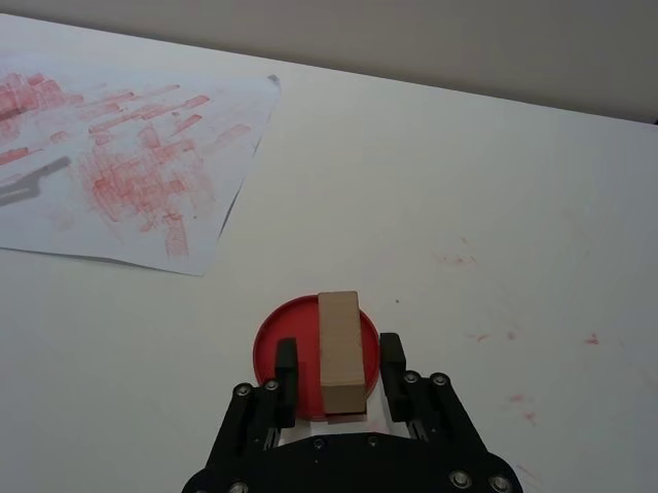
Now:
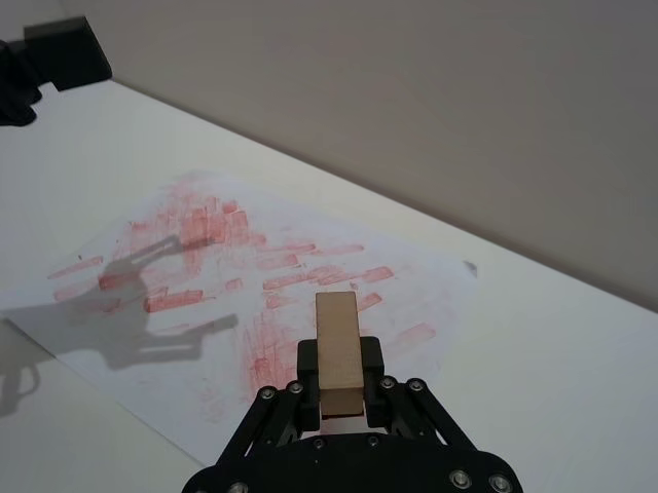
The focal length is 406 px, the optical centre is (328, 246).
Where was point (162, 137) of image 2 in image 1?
out of view
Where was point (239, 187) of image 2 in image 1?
[41, 61]
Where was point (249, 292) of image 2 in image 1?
[76, 138]
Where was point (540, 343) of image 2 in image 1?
[329, 117]
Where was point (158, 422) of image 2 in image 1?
[11, 246]
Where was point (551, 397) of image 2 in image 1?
[340, 146]
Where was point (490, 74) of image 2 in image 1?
out of view
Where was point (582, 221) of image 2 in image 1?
[344, 23]
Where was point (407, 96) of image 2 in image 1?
out of view
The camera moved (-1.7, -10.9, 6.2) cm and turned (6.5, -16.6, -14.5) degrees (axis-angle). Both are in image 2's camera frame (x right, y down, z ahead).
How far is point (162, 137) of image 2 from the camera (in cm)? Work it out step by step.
Same point in image 1: out of view, so can't triangulate
Estimated depth ≈ 41.7 cm
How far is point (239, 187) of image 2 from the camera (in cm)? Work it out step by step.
Same point in image 1: (41, 61)
Lens distortion: small
Corrected for the turn = (41, 61) rotated by (-6.5, 16.6, 14.5) degrees = (237, 92)
Parallax in y = 92 - 187 = -95 px
Pixels from centre = 92 - 246 = -154 px
Depth = (focal length × move down - pixels from centre × move ahead) / parallax = (406 × (-10.9) - (-154) × 6.2) / (-95) = (-4425.4 - (-954.8)) / (-95) = -3470.6 / (-95) = 36.5 cm
